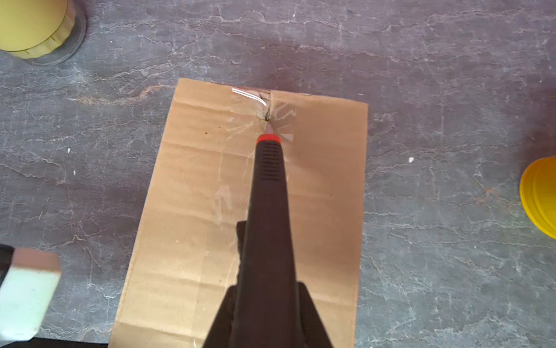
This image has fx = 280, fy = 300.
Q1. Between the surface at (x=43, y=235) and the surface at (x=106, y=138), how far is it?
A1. 0.126 metres

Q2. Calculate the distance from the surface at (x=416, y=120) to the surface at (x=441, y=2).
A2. 0.176 metres

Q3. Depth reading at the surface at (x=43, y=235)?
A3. 0.318 metres

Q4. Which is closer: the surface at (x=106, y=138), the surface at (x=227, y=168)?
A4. The surface at (x=227, y=168)

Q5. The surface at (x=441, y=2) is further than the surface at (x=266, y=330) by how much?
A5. 0.326 metres

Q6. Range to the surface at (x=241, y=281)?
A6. 0.072 metres

